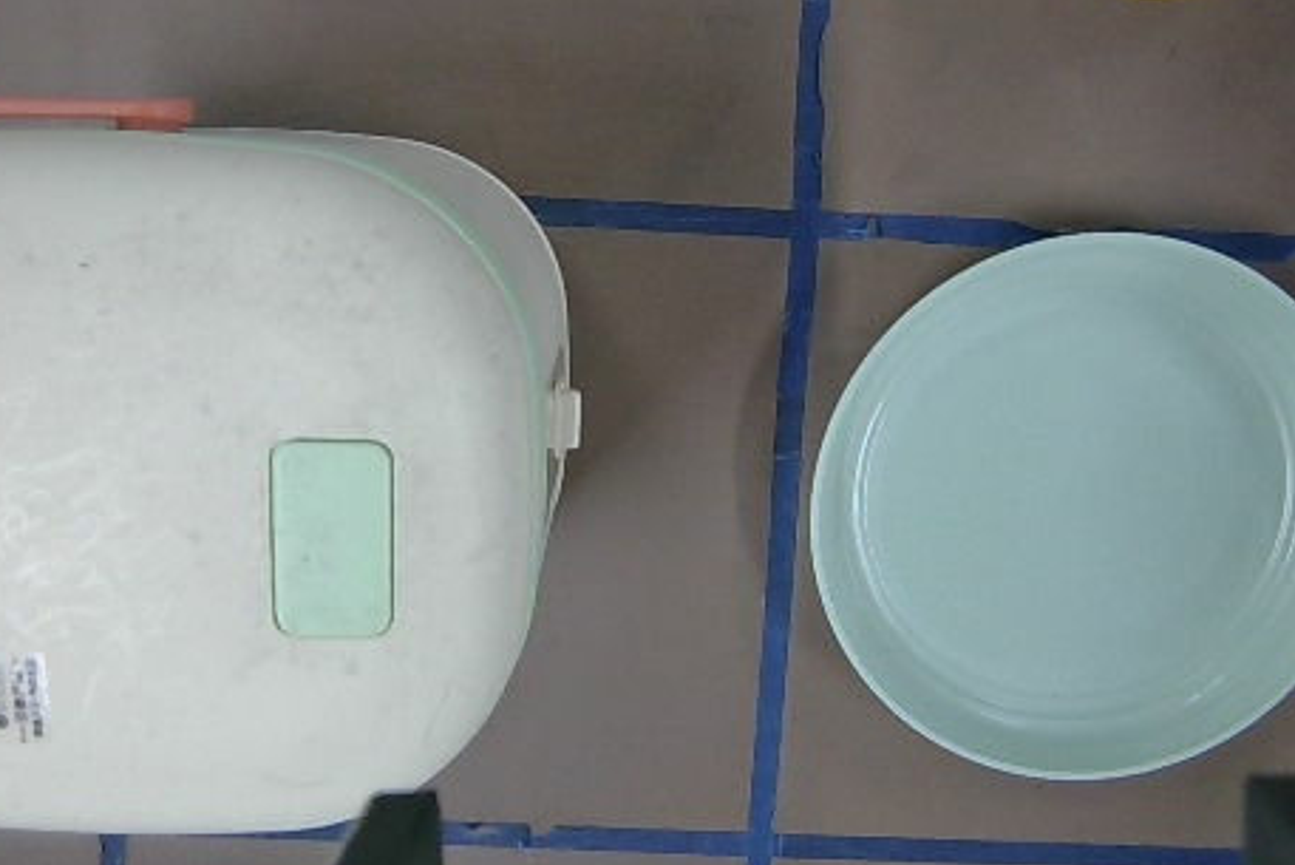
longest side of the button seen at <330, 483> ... 4.4 centimetres
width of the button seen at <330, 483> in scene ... 2.5 centimetres
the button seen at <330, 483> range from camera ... 28.4 centimetres
